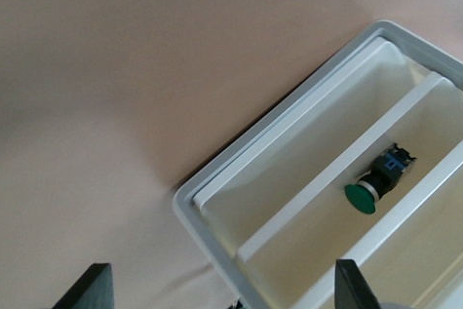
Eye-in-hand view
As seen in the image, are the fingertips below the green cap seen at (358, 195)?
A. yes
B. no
A
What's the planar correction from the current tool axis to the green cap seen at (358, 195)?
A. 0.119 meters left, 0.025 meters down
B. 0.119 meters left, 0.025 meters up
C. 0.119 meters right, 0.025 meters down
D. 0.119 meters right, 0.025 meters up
C
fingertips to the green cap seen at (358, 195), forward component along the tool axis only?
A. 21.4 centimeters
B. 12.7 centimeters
A
